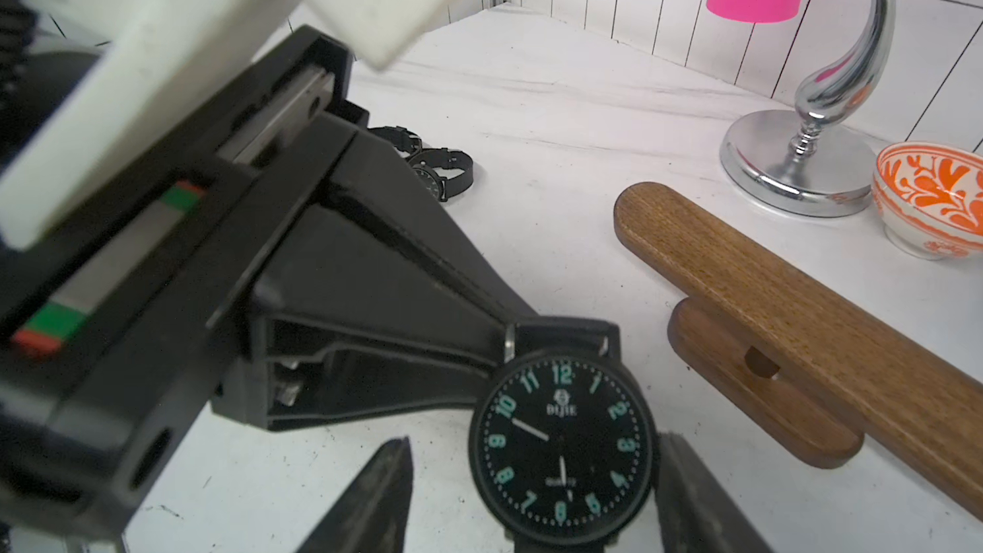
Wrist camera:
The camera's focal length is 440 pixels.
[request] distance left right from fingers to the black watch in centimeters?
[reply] The lateral offset of the black watch from the gripper fingertips is 0.6 cm right.
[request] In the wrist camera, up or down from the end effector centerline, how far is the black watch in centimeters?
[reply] In the gripper frame, the vertical correction needed to align with the black watch is 1.1 cm up.
